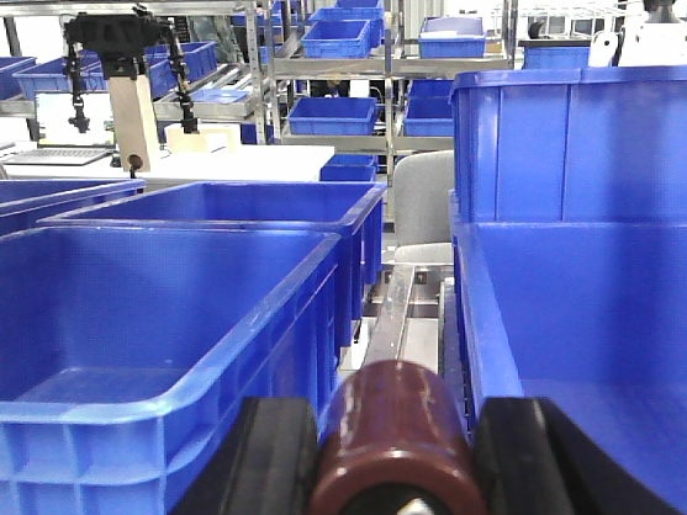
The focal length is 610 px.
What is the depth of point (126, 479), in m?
0.243
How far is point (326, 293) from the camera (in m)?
0.590
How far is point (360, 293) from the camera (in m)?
0.870
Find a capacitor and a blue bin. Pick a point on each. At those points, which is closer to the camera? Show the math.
Capacitor: at (397, 473), depth ≈ 9.8 cm
Blue bin: at (100, 482), depth ≈ 23.8 cm
Depths: 9.8 < 23.8
Closer: capacitor
